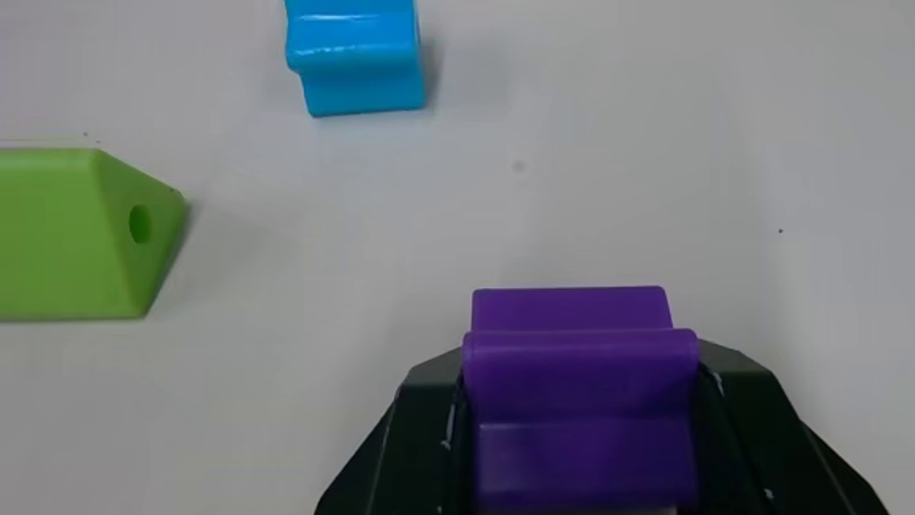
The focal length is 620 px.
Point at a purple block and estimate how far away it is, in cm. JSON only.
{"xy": [578, 374], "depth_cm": 7.8}
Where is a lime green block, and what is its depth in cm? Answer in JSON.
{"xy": [89, 227], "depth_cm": 11.0}
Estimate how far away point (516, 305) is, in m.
0.091
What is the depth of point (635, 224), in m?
0.131
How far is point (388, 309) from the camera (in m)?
0.119
